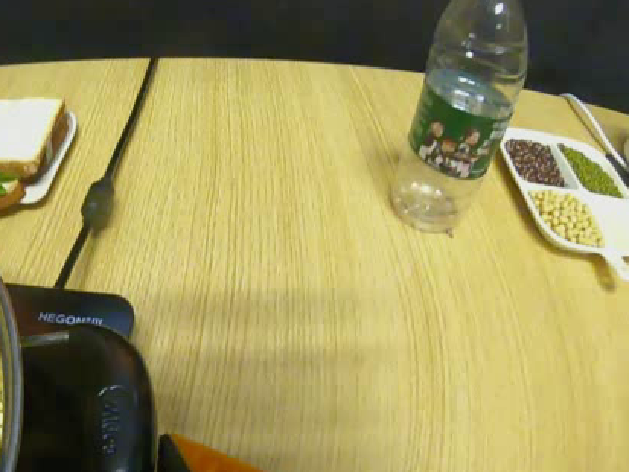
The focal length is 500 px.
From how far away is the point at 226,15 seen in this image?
1.482ft

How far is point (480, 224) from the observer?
16.07 inches

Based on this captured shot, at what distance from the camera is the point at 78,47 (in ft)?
1.47

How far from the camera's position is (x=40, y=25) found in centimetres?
40.7

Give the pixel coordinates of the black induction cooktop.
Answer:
[72,311]

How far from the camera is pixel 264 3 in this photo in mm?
445

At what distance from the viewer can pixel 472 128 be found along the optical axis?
0.957 ft

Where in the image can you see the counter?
(376,364)
